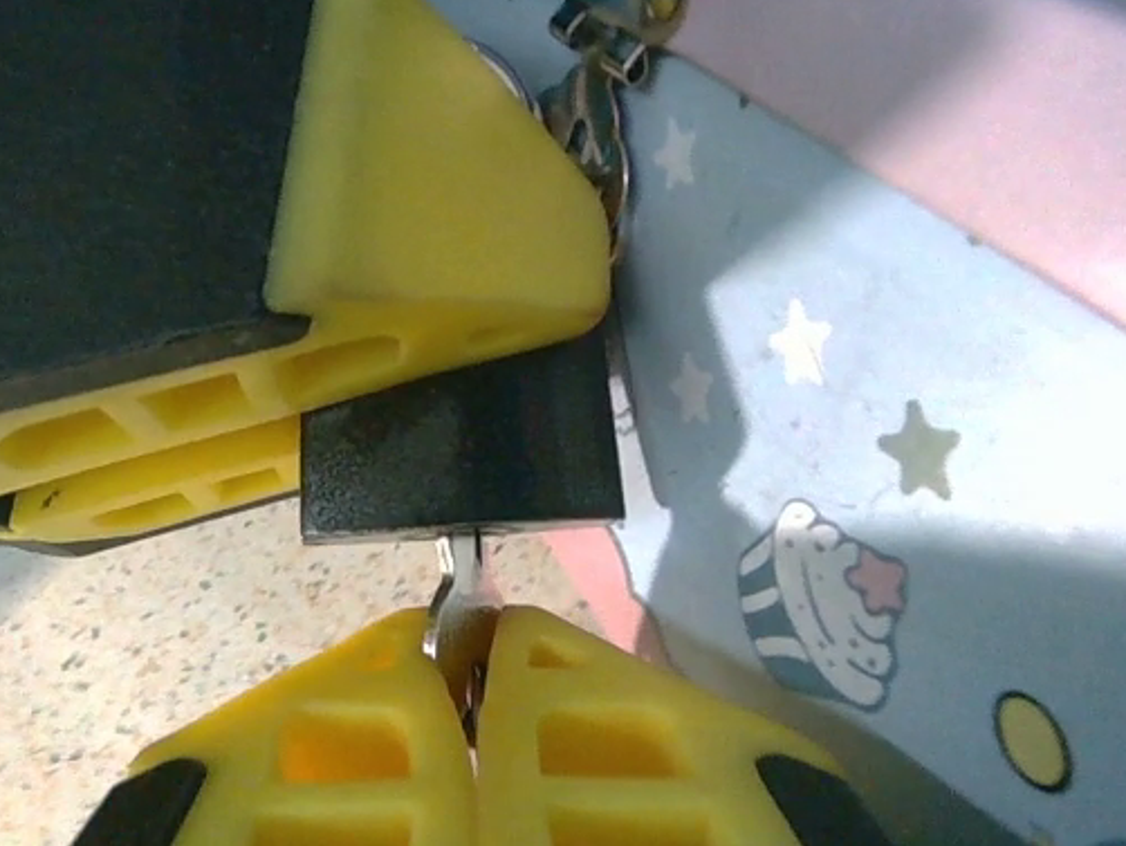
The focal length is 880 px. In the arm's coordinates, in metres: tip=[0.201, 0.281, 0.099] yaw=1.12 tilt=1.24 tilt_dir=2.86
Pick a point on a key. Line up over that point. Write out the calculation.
Key: pixel (458, 582)
Spot straight below the gripper: (478, 665)
Gap right in the image ≈ 0.003 m
Gap up in the image ≈ 0.004 m
Image right, in the arm's axes = (cos(yaw), sin(yaw)) = (cos(1.12), sin(1.12)) = (0.436, 0.900)
Image up, in the arm's axes = (-sin(yaw), cos(yaw)) = (-0.900, 0.436)
Move = gap right * image right + gap up * image up = 0.003 * (0.436, 0.900) + 0.004 * (-0.900, 0.436) = (-0.002, 0.004) m
Target = tip + move = (0.201, 0.281) + (-0.002, 0.004) = (0.199, 0.285) m
Distance to move = sqrt((-0.002)^2 + 0.004^2) = 0.004 m
Lined up to begin with (within 0.02 m)? 0.004 < 0.02, so yes
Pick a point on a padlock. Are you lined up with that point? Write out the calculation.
Padlock: pixel (458, 443)
Spot straight below the gripper: (478, 665)
Gap right in the image ≈ 0.008 m (as if seen from straight overhead; perspective puts the point's pixel left of the landing spot)
Gap up in the image ≈ 0.013 m
Image right, in the arm's axes = (cos(yaw), sin(yaw)) = (cos(1.12), sin(1.12)) = (0.436, 0.900)
Image up, in the arm's axes = (-sin(yaw), cos(yaw)) = (-0.900, 0.436)
Move = gap right * image right + gap up * image up = 0.008 * (0.436, 0.900) + 0.013 * (-0.900, 0.436) = (-0.008, 0.013) m
Target = tip + move = (0.201, 0.281) + (-0.008, 0.013) = (0.193, 0.294) m
Distance to move = sqrt((-0.008)^2 + 0.013^2) = 0.015 m
Lined up (within 0.02 m)? 0.015 < 0.02, so yes
